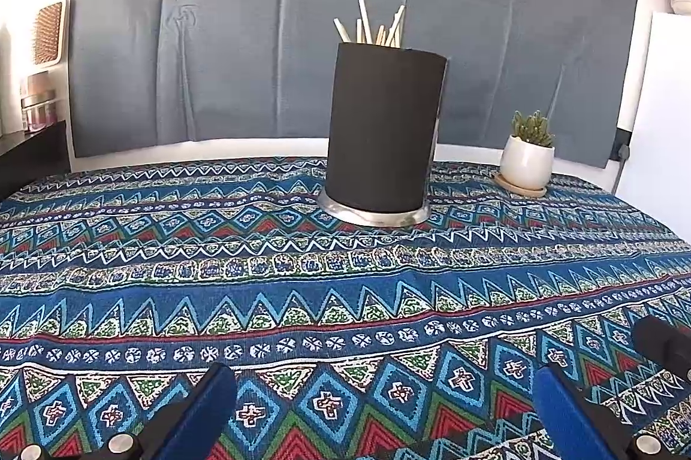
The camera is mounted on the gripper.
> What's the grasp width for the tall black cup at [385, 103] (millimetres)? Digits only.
98
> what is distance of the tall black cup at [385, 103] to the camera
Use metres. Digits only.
0.291
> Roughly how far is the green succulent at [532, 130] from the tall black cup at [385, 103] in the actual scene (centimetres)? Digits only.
28.6
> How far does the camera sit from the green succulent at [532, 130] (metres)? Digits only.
0.475
